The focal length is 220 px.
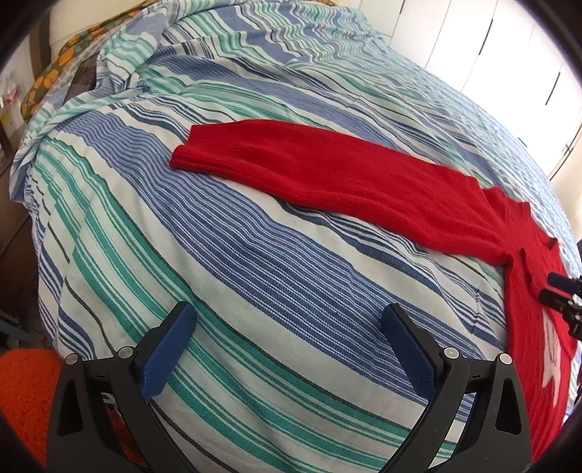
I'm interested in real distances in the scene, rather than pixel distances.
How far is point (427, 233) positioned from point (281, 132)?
0.484 feet

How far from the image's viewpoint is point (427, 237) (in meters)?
0.149

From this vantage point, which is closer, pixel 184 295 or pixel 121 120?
pixel 184 295

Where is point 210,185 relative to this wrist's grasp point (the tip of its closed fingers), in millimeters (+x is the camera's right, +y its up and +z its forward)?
(-52, 71, 10)

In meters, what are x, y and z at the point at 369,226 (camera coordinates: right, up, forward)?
(0.055, 0.009, 0.146)

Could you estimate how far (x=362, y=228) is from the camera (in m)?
0.139

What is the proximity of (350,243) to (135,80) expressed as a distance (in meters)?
0.376

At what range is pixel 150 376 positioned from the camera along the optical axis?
5.5 cm

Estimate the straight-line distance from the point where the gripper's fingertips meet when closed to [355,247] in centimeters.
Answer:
5.0

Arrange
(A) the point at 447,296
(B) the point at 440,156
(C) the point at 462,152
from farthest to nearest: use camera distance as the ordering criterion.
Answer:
(C) the point at 462,152 > (B) the point at 440,156 > (A) the point at 447,296

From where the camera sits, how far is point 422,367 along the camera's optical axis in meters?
0.061

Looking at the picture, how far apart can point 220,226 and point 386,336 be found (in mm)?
107

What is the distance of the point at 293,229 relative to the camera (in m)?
0.131

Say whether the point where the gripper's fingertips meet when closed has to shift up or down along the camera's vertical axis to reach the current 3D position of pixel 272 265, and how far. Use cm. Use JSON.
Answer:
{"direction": "up", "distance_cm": 2.2}

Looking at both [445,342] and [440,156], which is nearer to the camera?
[445,342]

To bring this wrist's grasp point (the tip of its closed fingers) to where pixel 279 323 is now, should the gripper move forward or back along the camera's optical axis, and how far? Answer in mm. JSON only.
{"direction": "back", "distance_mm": 33}

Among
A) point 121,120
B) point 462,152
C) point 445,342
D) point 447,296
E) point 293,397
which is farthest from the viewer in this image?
point 462,152

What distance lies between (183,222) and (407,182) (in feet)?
0.599

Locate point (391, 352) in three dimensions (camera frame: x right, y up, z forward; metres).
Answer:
(0.054, -0.058, 0.097)

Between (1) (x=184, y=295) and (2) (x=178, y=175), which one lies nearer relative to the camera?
(1) (x=184, y=295)

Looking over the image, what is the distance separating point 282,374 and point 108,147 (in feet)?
0.760

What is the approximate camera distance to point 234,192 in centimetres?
14.0

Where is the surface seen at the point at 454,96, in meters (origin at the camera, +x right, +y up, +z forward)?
(0.797, 0.686, 0.688)

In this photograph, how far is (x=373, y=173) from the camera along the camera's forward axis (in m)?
0.176

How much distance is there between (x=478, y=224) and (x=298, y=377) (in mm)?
222

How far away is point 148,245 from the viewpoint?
106mm

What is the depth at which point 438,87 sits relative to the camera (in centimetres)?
68.3
